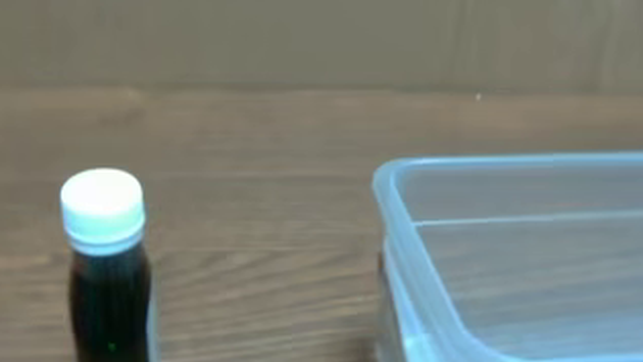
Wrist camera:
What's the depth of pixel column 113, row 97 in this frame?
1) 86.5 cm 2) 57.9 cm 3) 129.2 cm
2
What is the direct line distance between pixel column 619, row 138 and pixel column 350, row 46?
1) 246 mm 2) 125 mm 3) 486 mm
1
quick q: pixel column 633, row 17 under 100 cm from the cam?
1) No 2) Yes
2
